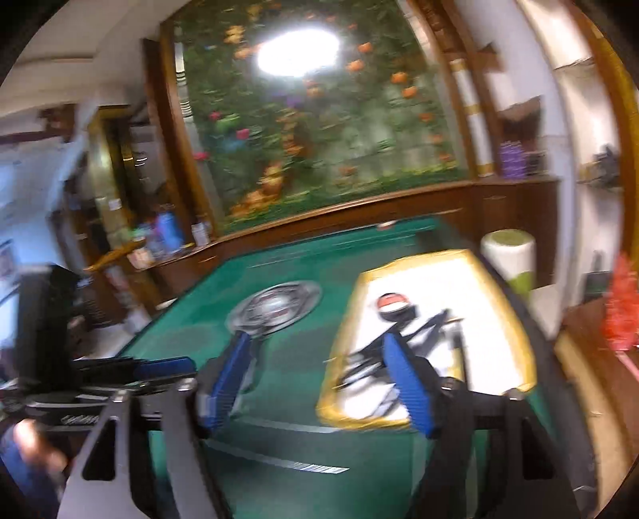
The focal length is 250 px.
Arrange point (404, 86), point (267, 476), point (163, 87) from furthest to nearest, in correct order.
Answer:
point (163, 87)
point (404, 86)
point (267, 476)

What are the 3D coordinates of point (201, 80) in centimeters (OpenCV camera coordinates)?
(-85.1, -137.1, 123.7)

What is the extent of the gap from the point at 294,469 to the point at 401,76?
5.514 ft

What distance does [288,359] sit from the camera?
0.33 metres

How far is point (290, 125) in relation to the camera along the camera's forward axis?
1.32 metres

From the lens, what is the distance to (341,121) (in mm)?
1280

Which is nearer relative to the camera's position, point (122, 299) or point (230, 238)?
point (230, 238)

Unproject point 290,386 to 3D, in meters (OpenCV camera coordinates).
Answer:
(-0.034, 0.146, 0.280)

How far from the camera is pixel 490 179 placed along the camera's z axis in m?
1.15

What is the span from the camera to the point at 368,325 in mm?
342

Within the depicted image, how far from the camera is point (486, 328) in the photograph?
23.9 cm

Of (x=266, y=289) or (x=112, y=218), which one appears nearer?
(x=266, y=289)

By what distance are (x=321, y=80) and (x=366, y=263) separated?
50.12 inches

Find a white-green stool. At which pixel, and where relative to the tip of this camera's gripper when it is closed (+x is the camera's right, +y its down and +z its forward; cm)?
(507, 256), offset (87.3, -9.6, 75.6)

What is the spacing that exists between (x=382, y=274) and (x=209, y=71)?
1853 mm

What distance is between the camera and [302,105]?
1251 millimetres

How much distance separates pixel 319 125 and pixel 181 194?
116.5cm

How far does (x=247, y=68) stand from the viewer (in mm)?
1166
